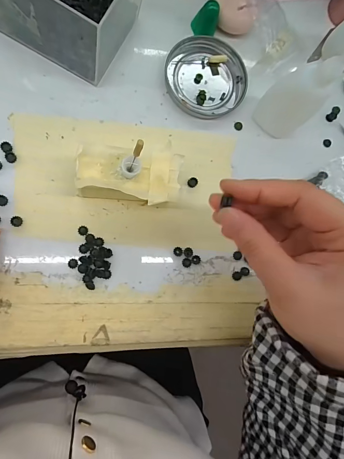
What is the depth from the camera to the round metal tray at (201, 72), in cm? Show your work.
Edge pixels: (206, 36), (206, 119)
True span parallel to the image plane ~ 8.0 cm
Apparent span = 119 - 36 = 83 px
Focal length ~ 290 px
Distance from the camera = focal length * true span / apparent span = 290 * 8.0 / 83 = 28.0 cm
